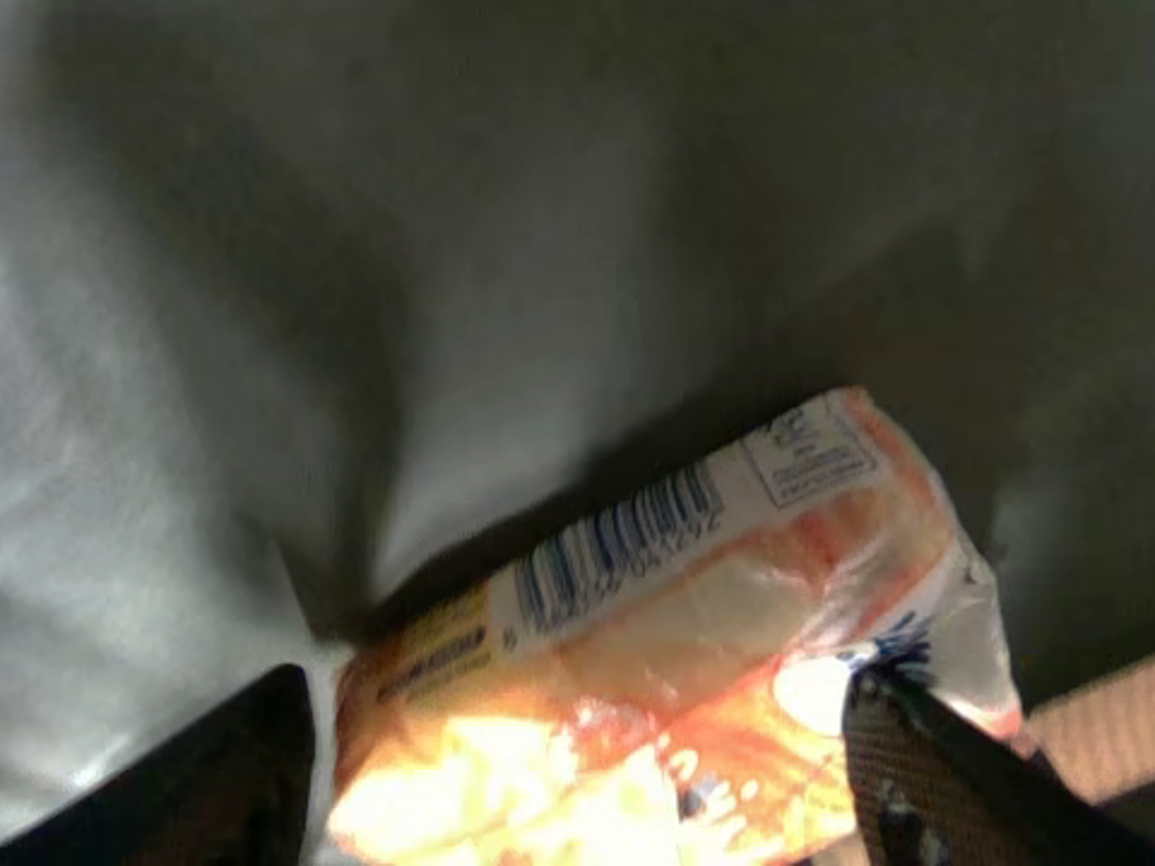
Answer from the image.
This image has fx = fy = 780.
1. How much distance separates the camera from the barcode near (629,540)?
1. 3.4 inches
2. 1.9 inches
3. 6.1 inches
1
